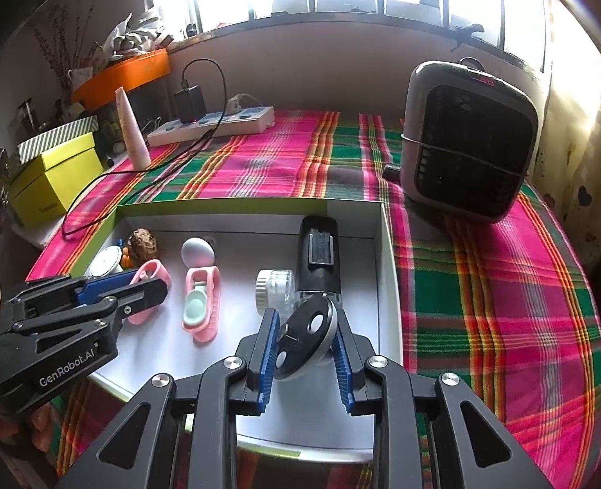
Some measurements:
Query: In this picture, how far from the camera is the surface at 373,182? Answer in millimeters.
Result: About 223 millimeters.
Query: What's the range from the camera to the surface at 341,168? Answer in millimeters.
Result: 241 millimeters.
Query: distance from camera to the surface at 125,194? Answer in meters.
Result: Roughly 0.270 meters from the viewpoint.
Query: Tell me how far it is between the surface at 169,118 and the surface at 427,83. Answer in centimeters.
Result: Just about 62.4 centimeters.
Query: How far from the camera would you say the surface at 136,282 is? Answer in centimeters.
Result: Roughly 12.8 centimeters.
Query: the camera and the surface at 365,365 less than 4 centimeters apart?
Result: No.
